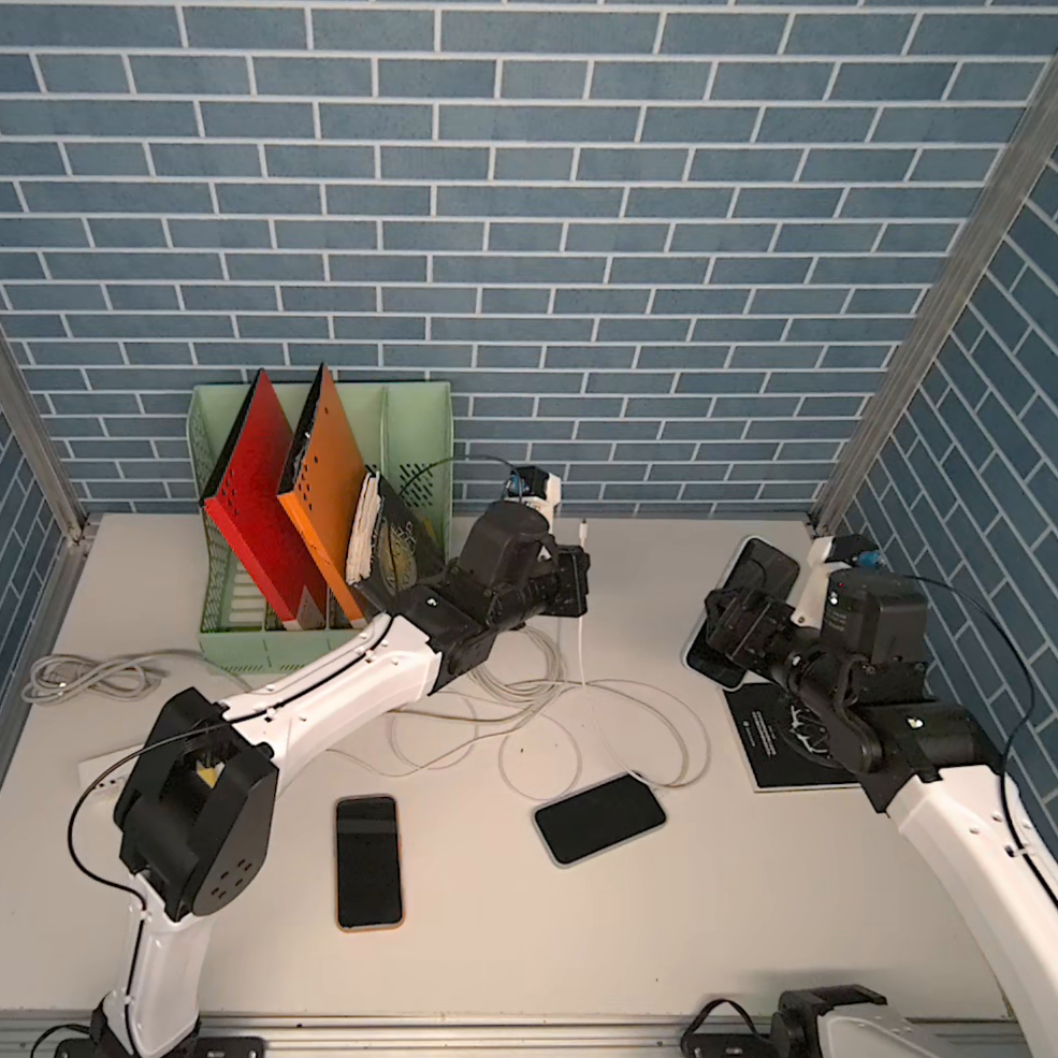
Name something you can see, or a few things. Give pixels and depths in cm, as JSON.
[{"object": "phone with orange case", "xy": [366, 827], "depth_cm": 90.3}]
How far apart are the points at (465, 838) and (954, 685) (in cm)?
64.6
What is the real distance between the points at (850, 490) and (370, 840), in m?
0.897
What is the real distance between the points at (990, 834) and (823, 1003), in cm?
26.3
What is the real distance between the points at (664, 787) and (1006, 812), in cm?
46.0
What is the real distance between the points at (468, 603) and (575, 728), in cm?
40.0
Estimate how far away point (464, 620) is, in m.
0.671
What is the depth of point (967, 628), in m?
0.963
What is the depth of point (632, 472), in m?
1.205
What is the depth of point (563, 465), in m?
1.192
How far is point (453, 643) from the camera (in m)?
0.633
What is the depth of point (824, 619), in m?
0.608
